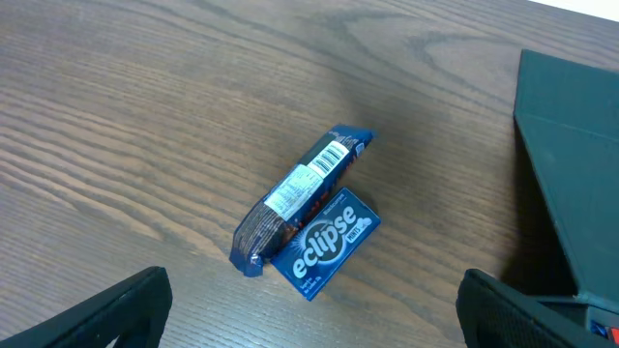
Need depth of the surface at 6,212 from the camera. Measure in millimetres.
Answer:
246 mm
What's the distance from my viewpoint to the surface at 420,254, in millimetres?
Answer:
240 mm
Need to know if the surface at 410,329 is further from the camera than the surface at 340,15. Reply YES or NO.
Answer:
NO
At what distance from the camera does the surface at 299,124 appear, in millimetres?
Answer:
277 mm
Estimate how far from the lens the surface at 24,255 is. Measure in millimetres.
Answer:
235 mm
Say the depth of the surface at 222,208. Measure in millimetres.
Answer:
250 mm
